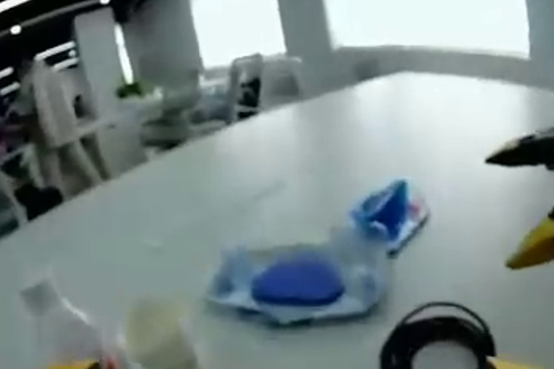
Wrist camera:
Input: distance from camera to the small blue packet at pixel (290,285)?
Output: The small blue packet at pixel (290,285) sits about 388 mm away.
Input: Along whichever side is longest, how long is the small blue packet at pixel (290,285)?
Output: Around 217 mm long.
